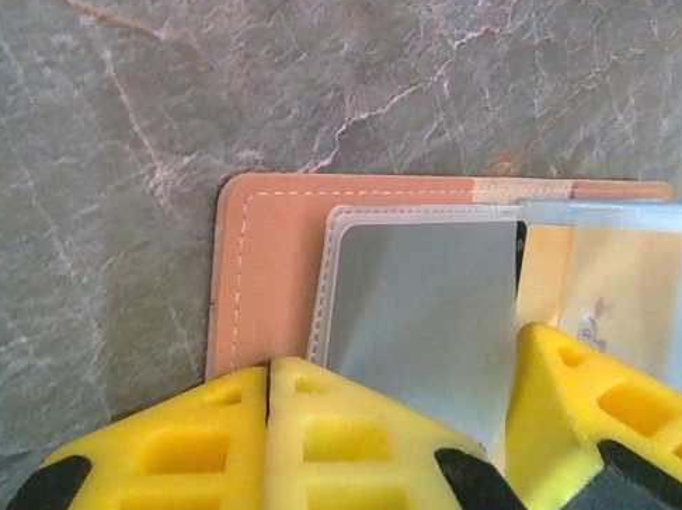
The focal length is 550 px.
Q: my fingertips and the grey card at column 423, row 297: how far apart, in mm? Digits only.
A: 39
